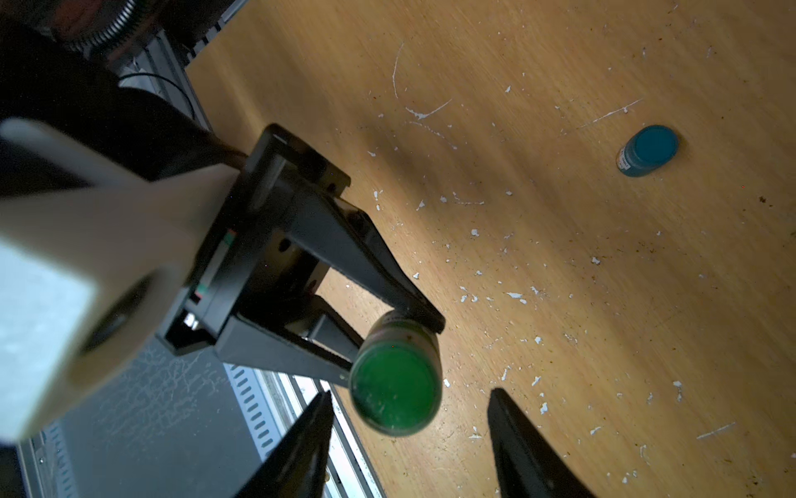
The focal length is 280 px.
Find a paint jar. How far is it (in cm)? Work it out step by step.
Pixel: (651, 149)
Opposite edges: (636, 134), (658, 167)
Size in pixels = sqrt((658 - 636)^2 + (167 - 134)^2) = 40 px
Real size ≈ 3.2 cm
Distance from the camera = focal length * real size / size in pixels = 280 * 3.2 / 40 = 22.4 cm
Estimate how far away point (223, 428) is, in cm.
37.6
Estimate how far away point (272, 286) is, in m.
0.13
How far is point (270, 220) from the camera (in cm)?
11.3
